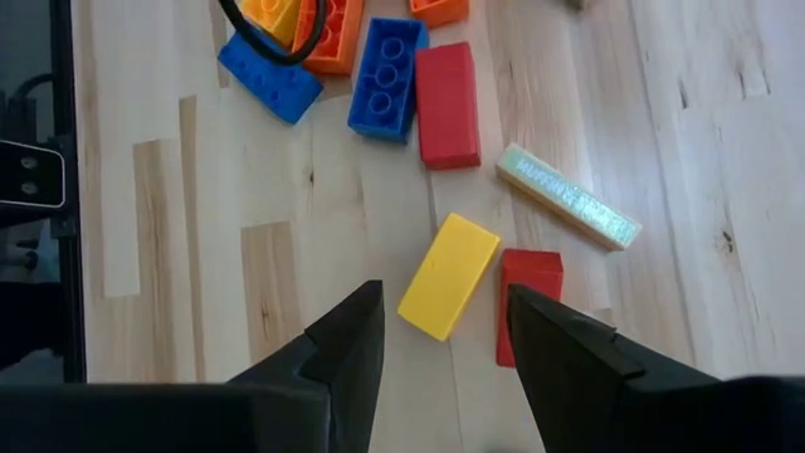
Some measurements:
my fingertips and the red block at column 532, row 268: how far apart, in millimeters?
111
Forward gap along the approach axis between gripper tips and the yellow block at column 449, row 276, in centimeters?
8.8
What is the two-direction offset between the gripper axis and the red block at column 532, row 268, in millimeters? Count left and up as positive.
-52, -36
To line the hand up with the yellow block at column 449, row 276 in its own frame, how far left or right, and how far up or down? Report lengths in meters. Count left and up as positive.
-0.010, -0.038
